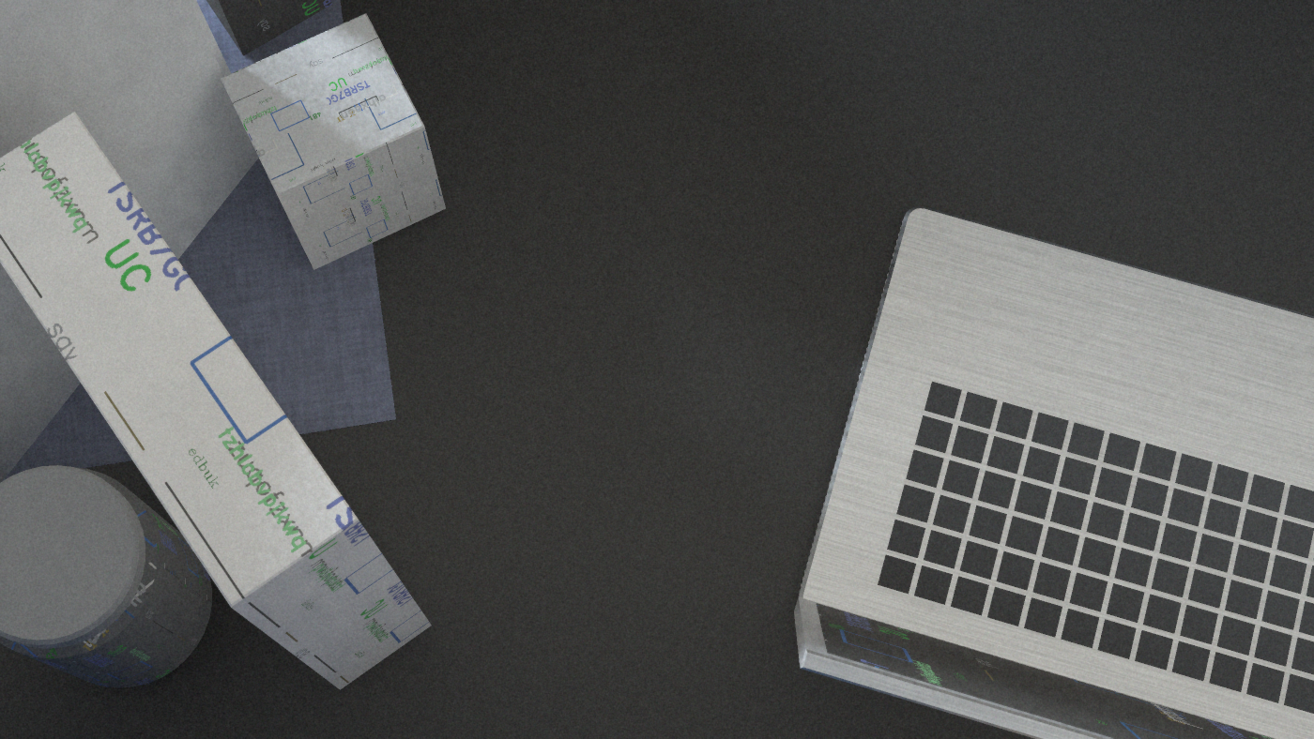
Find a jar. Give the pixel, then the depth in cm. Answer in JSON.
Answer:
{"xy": [96, 579], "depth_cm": 82.0}

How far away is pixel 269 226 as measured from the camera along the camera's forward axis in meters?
1.015

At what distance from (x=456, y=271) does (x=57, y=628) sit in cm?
29.7

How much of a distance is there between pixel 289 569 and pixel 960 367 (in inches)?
16.59

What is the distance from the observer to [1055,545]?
962mm

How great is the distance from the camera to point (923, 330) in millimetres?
993

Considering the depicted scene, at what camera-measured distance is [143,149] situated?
0.899m

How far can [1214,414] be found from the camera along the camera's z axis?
983 mm

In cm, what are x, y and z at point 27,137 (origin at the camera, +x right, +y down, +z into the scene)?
(-26.5, -9.8, 79.8)

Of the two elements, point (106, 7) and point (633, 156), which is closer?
point (106, 7)

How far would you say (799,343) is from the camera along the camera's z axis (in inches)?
39.46

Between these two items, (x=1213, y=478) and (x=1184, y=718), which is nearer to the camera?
(x=1184, y=718)

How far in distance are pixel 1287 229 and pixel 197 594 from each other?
0.602 meters

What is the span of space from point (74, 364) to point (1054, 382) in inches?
19.95

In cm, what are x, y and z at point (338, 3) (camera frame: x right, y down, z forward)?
(-17.7, -20.3, 105.1)

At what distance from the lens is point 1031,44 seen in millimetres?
1052

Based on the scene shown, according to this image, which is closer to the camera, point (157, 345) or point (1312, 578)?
point (157, 345)

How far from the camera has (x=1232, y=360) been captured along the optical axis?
3.251ft
